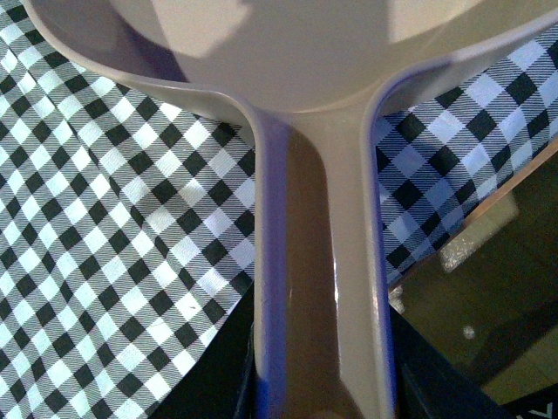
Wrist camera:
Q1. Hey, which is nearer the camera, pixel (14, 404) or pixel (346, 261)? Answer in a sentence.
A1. Of pixel (14, 404) and pixel (346, 261), the camera is closer to pixel (346, 261).

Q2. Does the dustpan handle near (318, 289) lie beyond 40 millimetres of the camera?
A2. yes

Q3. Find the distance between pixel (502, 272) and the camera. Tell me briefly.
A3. The depth at pixel (502, 272) is 621 millimetres.

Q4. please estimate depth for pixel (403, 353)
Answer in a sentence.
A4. From the viewpoint of this photo, pixel (403, 353) is 73 millimetres away.

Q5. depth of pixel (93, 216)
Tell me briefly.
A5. Pixel (93, 216) lies at roughly 187 millimetres from the camera.

